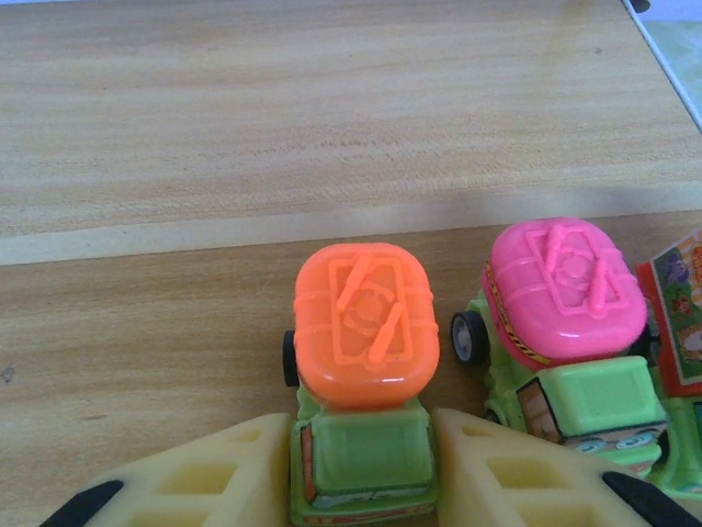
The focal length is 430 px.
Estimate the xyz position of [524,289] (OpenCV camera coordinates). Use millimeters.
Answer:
(32, 5, 79)

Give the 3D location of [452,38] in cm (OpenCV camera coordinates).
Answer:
(3.7, -8.5, 15.9)

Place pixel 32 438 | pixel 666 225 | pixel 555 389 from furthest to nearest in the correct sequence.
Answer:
pixel 666 225
pixel 32 438
pixel 555 389

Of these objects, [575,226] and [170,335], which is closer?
[575,226]

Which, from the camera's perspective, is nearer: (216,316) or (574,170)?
(216,316)

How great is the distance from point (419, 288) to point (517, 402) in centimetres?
3.2

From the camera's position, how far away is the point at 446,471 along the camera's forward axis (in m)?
0.075

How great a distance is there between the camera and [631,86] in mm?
149

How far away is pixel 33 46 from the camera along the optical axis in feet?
0.517

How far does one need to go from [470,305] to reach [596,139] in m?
0.080

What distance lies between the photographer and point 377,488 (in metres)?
0.073

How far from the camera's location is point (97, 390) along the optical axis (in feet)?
0.336

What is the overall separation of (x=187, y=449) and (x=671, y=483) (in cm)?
9.4

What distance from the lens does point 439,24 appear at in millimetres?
163

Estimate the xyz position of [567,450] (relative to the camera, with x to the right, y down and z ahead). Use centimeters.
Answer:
(3.5, 3.1, 7.0)

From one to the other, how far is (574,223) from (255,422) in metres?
0.074

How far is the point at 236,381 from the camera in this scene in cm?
10.4

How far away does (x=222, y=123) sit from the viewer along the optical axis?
0.141 meters

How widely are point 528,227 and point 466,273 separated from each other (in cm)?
3.2

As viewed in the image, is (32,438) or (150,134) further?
(150,134)

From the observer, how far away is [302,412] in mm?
85

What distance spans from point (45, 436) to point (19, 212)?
0.221 ft

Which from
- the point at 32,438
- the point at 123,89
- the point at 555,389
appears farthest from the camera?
the point at 123,89
